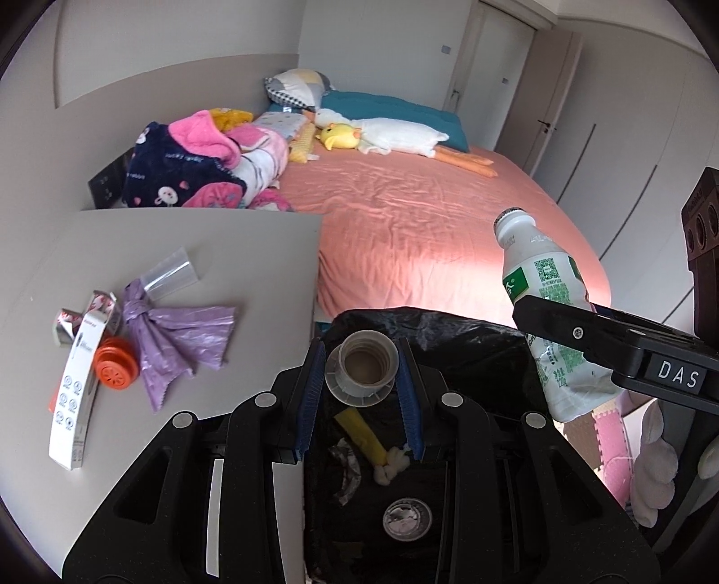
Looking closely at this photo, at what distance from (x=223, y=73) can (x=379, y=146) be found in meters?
0.880

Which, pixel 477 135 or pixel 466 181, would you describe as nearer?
pixel 466 181

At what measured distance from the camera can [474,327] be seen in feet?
1.269

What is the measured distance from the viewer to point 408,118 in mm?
1482

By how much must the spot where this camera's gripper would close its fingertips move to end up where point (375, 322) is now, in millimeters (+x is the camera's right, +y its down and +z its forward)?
(20, 16, 253)

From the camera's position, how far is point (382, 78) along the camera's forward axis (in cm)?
217.0

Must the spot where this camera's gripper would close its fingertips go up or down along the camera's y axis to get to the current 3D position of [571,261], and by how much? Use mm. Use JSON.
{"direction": "up", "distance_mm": 49}

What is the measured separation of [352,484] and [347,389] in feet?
1.248

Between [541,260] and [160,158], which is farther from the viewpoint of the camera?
[160,158]

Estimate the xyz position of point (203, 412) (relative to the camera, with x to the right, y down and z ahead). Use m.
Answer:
(-0.123, 0.099, 0.175)

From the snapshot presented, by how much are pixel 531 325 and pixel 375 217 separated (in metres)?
0.829

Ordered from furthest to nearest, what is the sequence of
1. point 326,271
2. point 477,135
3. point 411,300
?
point 477,135, point 411,300, point 326,271

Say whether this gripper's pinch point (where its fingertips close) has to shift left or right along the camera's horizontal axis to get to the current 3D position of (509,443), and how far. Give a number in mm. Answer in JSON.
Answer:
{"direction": "right", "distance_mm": 43}

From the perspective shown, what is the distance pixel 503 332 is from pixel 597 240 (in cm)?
201.8

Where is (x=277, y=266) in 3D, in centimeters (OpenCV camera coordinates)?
(-9.1, -2.2, 29.5)

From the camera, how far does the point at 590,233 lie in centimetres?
161.4

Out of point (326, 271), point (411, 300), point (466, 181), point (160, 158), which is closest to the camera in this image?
point (160, 158)

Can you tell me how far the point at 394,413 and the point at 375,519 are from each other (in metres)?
0.206

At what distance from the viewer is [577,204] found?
173.5 cm

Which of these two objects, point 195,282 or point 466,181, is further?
point 466,181

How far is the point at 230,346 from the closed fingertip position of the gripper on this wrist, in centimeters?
14.6

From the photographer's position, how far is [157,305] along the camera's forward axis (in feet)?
0.739

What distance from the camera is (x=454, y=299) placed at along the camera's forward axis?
0.906m

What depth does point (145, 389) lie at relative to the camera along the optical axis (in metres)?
0.170

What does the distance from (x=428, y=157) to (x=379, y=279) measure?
97.1cm

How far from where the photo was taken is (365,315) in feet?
1.249

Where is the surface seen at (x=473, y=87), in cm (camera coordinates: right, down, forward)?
(162.1, -285.3, 298.1)
